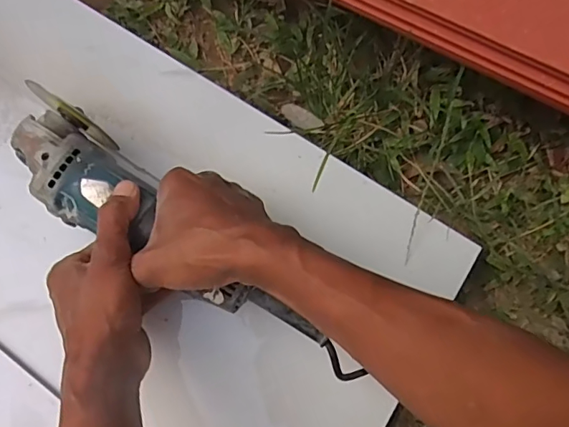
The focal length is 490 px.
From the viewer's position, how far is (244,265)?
0.328 metres

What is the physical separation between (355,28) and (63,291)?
16.56 inches

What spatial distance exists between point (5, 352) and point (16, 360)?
12 millimetres

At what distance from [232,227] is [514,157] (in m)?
0.379

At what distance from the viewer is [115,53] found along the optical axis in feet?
1.687

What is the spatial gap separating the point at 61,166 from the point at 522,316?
48.1 cm

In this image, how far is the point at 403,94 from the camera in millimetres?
569

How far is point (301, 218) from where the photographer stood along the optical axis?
0.485 m

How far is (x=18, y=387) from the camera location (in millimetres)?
426

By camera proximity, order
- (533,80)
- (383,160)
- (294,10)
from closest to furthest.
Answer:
1. (533,80)
2. (383,160)
3. (294,10)

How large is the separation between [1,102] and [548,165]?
604 millimetres

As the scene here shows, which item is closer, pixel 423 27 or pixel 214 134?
pixel 423 27

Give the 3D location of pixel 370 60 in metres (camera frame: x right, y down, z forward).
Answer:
(0.101, -0.180, 0.572)

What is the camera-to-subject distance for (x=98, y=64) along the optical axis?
0.512m

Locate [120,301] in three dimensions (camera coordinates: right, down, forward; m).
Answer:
(-0.118, 0.063, 0.348)

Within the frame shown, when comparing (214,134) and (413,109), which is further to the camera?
(413,109)

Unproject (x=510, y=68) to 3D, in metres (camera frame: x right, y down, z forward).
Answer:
(0.199, -0.128, 0.427)

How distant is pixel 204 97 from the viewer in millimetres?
506

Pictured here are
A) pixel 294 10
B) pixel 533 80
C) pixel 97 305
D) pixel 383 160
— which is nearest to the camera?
pixel 97 305

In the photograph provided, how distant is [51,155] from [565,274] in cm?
53.3

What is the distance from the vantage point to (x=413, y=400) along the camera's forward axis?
29.4 centimetres

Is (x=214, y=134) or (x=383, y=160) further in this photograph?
(x=383, y=160)

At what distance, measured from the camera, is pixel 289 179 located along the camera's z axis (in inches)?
19.24
